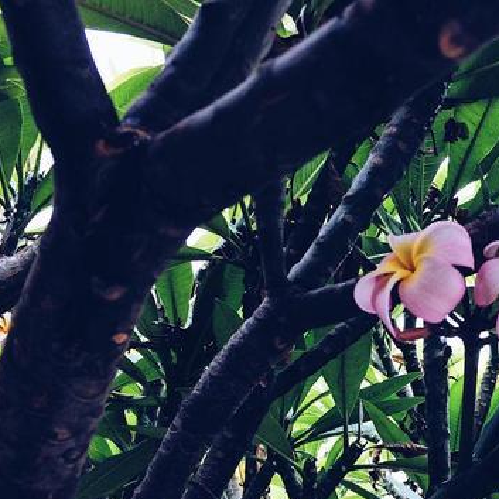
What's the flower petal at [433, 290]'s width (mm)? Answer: 34 mm.
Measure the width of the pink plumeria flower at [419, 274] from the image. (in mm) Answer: 82 mm.
